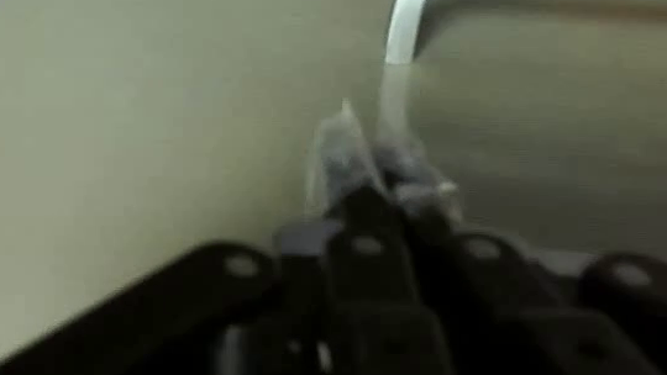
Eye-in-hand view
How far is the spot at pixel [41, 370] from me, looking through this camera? 9.7 cm
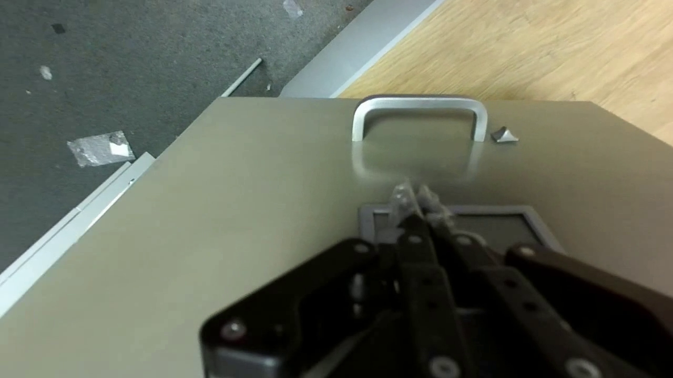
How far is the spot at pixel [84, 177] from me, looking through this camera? 173.6 cm
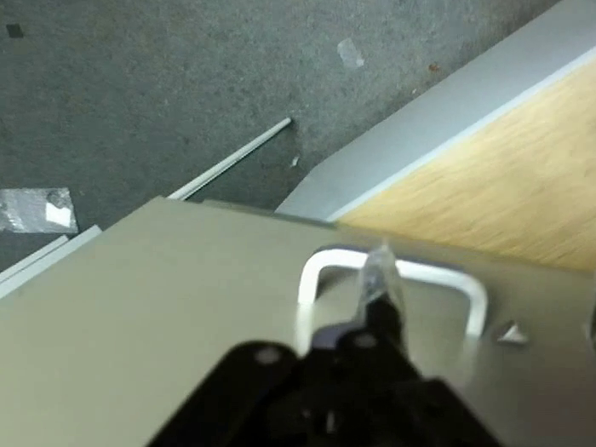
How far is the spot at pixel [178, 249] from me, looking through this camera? 38.4 cm
